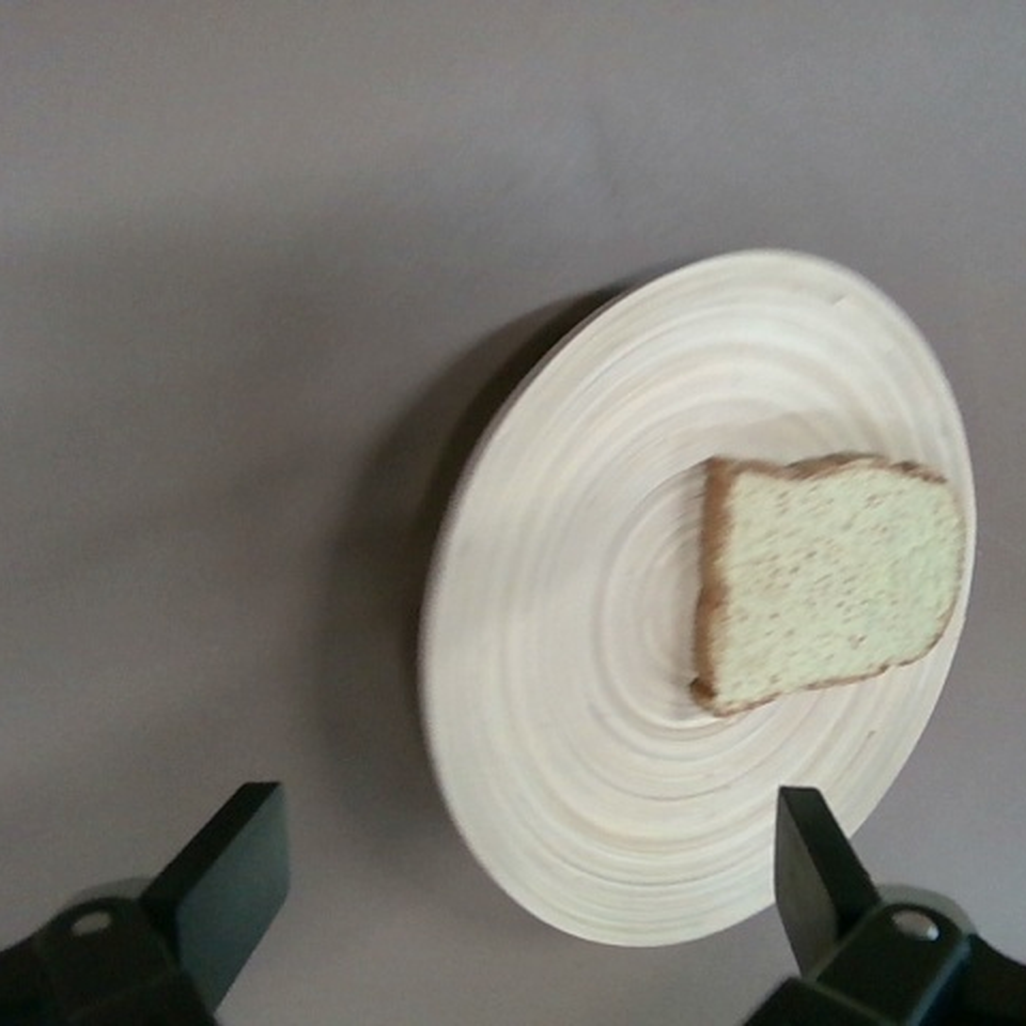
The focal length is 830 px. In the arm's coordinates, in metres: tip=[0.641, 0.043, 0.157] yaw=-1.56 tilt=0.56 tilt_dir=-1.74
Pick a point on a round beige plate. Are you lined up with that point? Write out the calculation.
Round beige plate: at (612, 802)
Going straight down, the gripper lands at: (320, 627)
Gap right in the picture ≈ 0.115 m
Gap up in the picture ≈ -0.096 m
Picture right, in the arm's axes = (cos(yaw), sin(yaw)) = (cos(-1.56), sin(-1.56)) = (0.011, -1.000)
Picture up, in the arm's axes = (-sin(yaw), cos(yaw)) = (1.000, 0.011)
Move = gap right × picture right + gap up × picture up = 0.115 × (0.011, -1.000) + (-0.096) × (1.000, 0.011) = (-0.095, -0.116) m
New position = tip + move = (0.641, 0.043) + (-0.095, -0.116) = (0.546, -0.073) m
Distance to move = √((-0.095)² + (-0.116)²) = 0.150 m
Lined up (within 0.02 m)? 0.150 ≥ 0.02, so no
